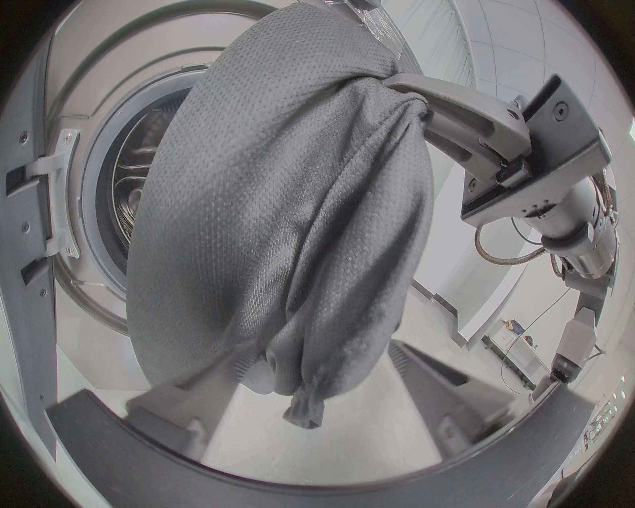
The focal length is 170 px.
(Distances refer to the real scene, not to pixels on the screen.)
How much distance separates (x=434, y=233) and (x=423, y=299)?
0.912 m

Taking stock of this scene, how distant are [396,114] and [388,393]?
882mm

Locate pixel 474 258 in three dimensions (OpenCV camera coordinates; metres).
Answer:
(2.127, 0.068, 1.819)

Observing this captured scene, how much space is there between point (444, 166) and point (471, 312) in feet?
5.537

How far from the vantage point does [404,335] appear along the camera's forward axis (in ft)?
3.393

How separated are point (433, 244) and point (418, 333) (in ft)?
4.713

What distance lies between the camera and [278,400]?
0.408 meters

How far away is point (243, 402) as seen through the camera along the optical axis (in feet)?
1.176

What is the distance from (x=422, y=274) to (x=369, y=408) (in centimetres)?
214.0

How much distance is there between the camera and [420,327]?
48.86 inches

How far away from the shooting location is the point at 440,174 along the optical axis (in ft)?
5.522

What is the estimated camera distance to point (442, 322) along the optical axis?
5.197 ft

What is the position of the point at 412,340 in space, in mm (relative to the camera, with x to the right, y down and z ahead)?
(669, 611, 1029)

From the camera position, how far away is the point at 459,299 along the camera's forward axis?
198.6 cm

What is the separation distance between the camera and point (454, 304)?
6.649 ft

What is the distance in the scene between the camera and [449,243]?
6.396 feet

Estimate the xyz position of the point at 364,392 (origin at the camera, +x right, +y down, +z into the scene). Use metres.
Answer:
(0.183, 0.548, 0.545)

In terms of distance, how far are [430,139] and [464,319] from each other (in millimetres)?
2174
